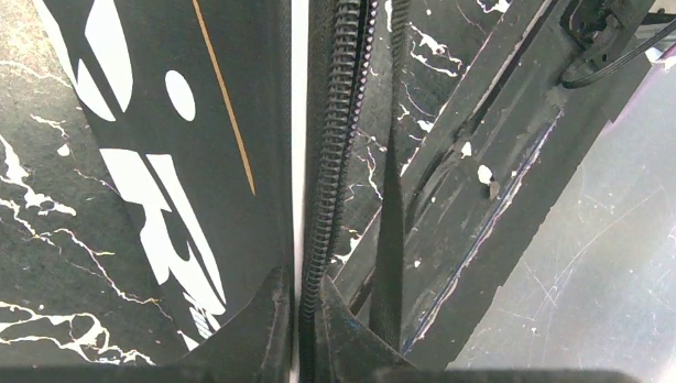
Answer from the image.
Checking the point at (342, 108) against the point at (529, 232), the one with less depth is the point at (342, 108).
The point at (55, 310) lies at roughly 264 millimeters from the camera.
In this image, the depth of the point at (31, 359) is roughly 262 millimeters.
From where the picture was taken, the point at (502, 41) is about 374 millimeters away.
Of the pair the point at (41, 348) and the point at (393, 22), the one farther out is the point at (393, 22).
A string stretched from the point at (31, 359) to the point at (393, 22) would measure 309 millimeters.
